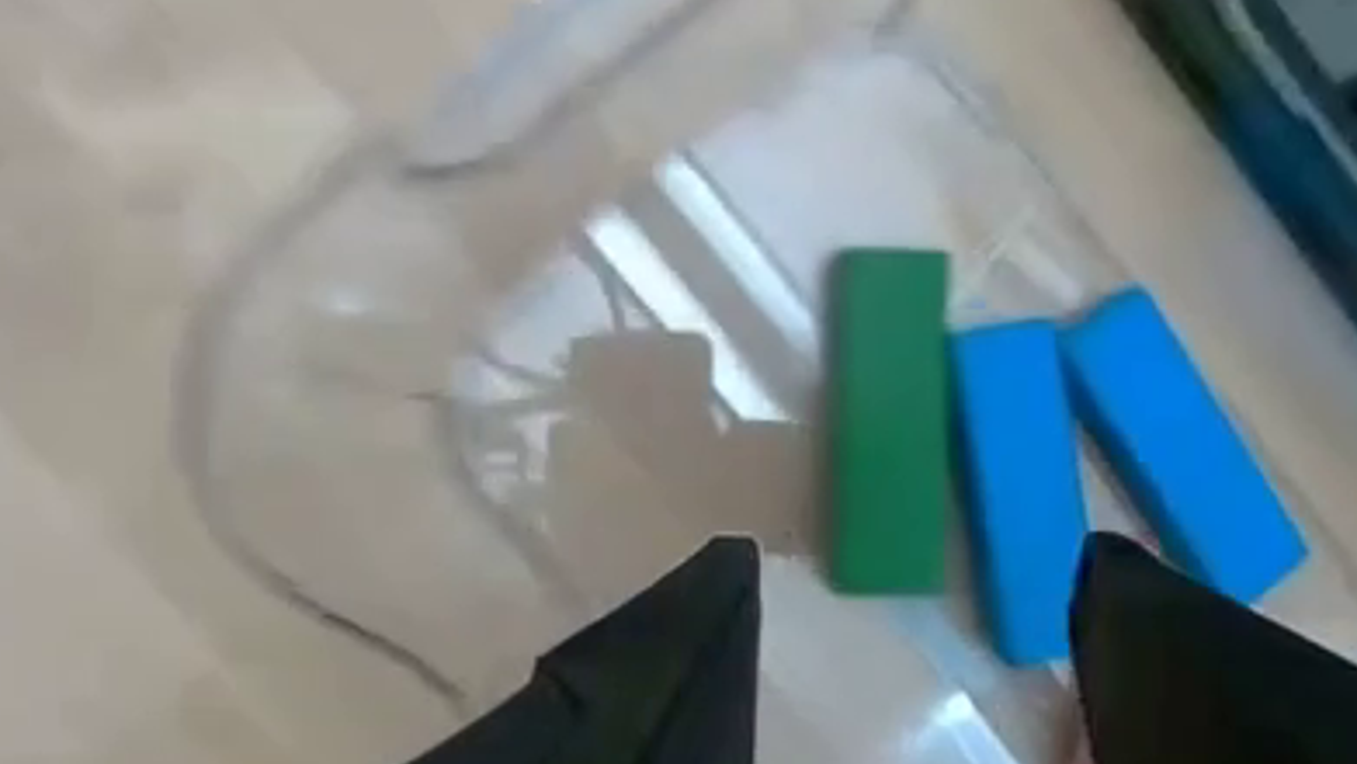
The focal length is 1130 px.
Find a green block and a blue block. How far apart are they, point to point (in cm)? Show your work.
Green block: pixel (893, 279), depth ≈ 24.0 cm
Blue block: pixel (1153, 414), depth ≈ 25.1 cm
Offset in the image plane ≈ 6.6 cm
Depth offset = 25.1 - 24.0 = 1.1 cm
Distance = √(offset in the image plane² + depth offset²) = √(6.6² + 1.1²) = 6.7 cm
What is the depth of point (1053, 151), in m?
0.27
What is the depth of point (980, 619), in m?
0.26
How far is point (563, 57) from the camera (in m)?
0.25
